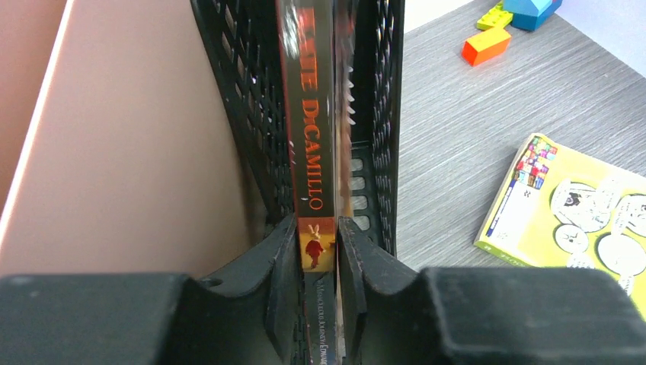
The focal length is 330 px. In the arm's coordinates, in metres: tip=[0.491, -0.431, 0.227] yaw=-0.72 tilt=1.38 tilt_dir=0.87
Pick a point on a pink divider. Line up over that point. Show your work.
Pink divider: at (129, 152)
Going straight down, the gripper lands at: (315, 223)
Gap right in the picture ≈ -0.051 m
Gap up in the picture ≈ 0.002 m
Picture right, in the arm's axes = (cos(yaw), sin(yaw)) = (cos(-0.72), sin(-0.72)) = (0.752, -0.659)
Picture up, in the arm's axes = (-sin(yaw), cos(yaw)) = (0.659, 0.752)
Move = gap right × picture right + gap up × picture up = -0.051 × (0.752, -0.659) + 0.002 × (0.659, 0.752) = (-0.037, 0.035) m
Target = tip + move = (0.491, -0.431) + (-0.037, 0.035) = (0.454, -0.396) m
Distance to move = √((-0.037)² + 0.035²) = 0.051 m
Lined up already (within 0.02 m)? 0.051 ≥ 0.02, so no
